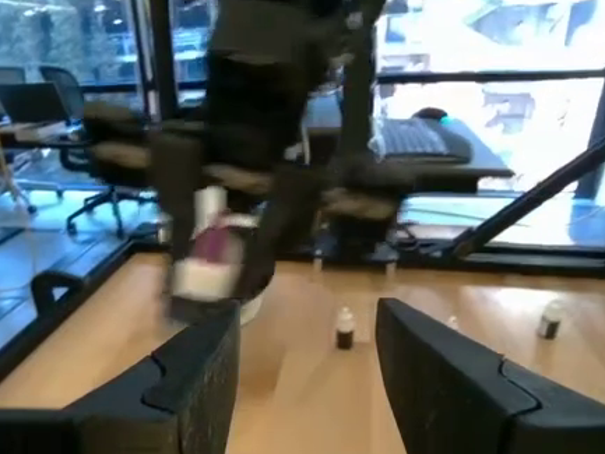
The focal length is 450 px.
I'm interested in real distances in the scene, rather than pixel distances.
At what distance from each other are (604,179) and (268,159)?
3.675 meters

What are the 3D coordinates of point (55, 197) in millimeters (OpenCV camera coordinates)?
(-2137, -255, 3690)

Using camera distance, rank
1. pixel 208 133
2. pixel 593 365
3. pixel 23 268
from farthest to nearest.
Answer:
pixel 23 268 > pixel 593 365 > pixel 208 133

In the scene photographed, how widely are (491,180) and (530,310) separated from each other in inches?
18.25

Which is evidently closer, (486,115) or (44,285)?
(44,285)

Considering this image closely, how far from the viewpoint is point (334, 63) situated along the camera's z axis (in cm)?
25.7

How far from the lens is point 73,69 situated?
3.424 metres

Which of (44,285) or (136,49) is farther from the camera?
(136,49)

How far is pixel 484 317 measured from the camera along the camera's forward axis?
0.581 metres

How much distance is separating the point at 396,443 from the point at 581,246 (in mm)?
489

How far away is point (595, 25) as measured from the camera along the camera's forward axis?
3153 mm

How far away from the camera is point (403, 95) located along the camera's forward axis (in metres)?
3.410

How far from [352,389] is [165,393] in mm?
429

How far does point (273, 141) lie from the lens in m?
0.262

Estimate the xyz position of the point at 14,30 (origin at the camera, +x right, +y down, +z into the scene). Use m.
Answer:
(-2.261, -1.552, 3.339)

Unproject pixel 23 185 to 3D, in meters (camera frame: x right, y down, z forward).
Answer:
(-2.332, -0.352, 3.533)

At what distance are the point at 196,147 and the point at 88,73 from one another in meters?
3.768

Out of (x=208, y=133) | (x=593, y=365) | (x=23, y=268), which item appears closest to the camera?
(x=208, y=133)

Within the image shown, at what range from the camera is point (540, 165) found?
3.511 m

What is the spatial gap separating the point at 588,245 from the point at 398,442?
49.3 centimetres

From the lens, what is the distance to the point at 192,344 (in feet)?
0.250

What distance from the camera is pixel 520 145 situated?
3.476 m

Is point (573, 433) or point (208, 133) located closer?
point (573, 433)
